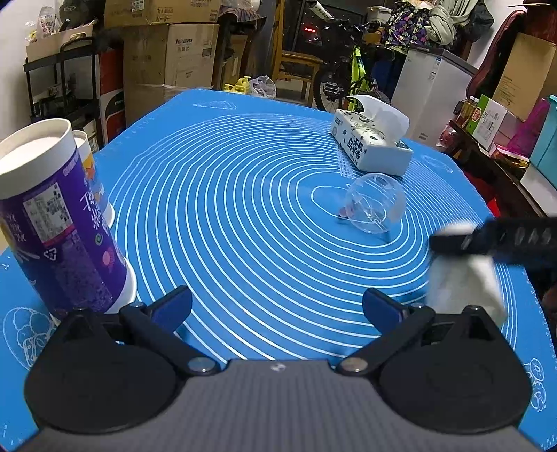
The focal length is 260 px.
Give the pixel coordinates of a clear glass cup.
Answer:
[374, 205]

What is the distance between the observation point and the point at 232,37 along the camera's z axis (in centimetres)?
121.9

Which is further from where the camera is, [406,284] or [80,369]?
[406,284]

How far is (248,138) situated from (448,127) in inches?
52.40

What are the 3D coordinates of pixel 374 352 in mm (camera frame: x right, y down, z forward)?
(27, 36, 64)

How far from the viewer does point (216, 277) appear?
19.2cm

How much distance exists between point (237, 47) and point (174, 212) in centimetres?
158.4

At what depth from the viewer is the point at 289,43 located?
2.471 meters

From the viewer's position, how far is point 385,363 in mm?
61

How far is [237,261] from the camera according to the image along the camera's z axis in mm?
207

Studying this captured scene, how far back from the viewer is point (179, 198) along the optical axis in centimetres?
24.8

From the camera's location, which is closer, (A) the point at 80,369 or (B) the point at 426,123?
(A) the point at 80,369

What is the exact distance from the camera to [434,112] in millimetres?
1212

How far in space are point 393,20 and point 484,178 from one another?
4.870 feet

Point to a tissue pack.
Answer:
[370, 138]

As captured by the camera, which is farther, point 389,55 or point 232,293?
point 389,55

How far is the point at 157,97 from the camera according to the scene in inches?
33.15

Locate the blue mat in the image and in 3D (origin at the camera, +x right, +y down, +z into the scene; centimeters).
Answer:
(243, 208), at (-3.6, -1.8, 25.6)

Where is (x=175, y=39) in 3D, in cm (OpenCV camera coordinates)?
(-38.4, -68.8, 71.5)

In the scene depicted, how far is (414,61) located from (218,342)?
198.4cm
